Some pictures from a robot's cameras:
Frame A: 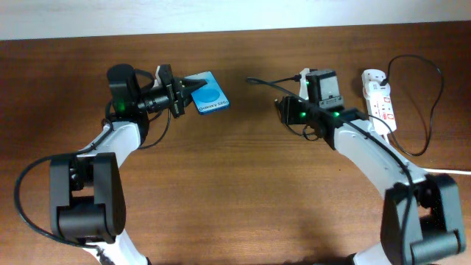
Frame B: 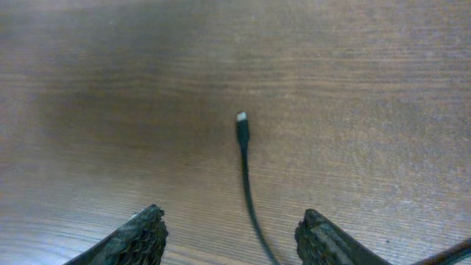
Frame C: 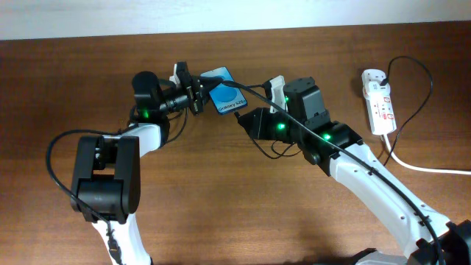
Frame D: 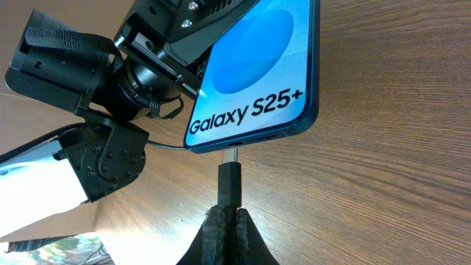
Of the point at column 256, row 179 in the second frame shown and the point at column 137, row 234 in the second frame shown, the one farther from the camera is the point at column 256, row 179 in the second frame shown.
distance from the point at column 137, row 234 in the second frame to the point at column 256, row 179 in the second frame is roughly 13.3 cm
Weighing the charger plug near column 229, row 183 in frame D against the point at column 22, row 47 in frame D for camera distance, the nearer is the charger plug near column 229, row 183 in frame D.
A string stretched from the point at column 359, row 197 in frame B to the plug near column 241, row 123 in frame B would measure 10.9 cm.
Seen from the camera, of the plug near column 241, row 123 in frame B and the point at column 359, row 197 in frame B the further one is the plug near column 241, row 123 in frame B.
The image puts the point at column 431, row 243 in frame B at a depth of 16.3 cm.
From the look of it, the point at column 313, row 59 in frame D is 9.4 cm from the camera.
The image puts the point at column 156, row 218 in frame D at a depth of 53.9 cm.
